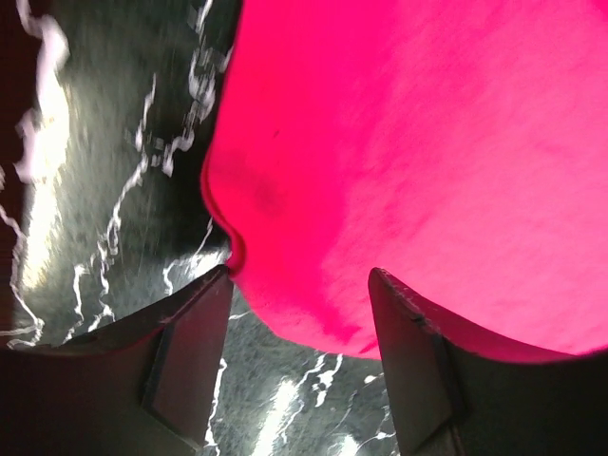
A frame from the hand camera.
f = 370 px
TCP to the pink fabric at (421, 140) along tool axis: 6.5 cm
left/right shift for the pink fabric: 5.6 cm right
